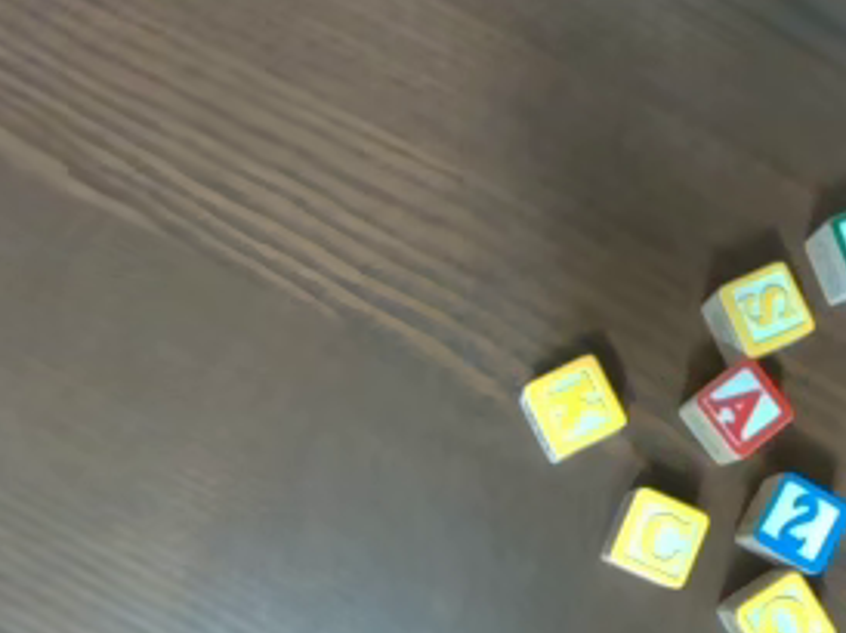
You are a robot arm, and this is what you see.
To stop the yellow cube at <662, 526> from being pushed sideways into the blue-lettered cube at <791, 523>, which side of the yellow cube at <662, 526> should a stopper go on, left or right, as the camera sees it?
Right.
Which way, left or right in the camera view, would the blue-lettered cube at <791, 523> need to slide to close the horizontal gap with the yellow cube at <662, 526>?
Left.
